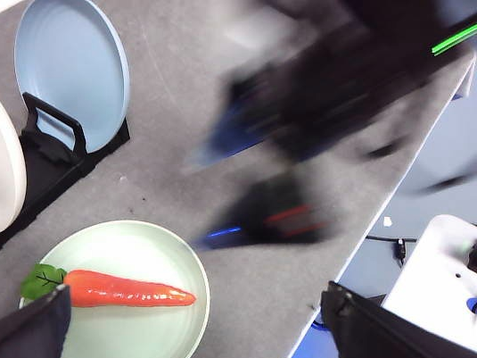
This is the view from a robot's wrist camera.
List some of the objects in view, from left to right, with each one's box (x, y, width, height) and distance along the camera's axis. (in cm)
- light blue plate: [15, 0, 114, 153]; 53.9 cm
- orange toy carrot: [21, 264, 174, 43]; 42.5 cm

